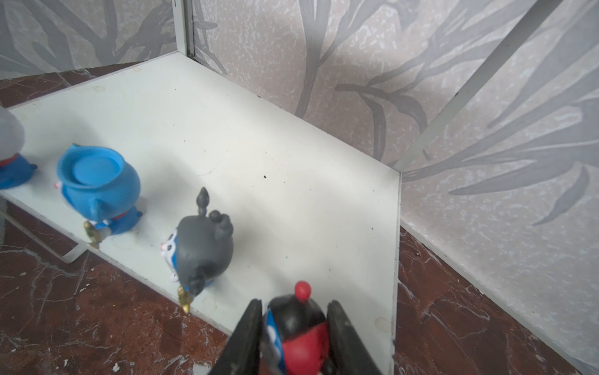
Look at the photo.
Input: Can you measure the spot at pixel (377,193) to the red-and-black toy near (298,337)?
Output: around 158 mm
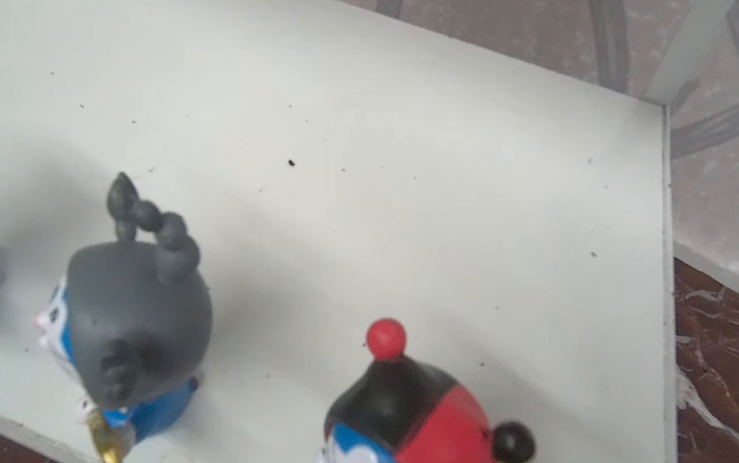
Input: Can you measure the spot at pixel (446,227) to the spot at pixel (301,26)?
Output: around 109 mm
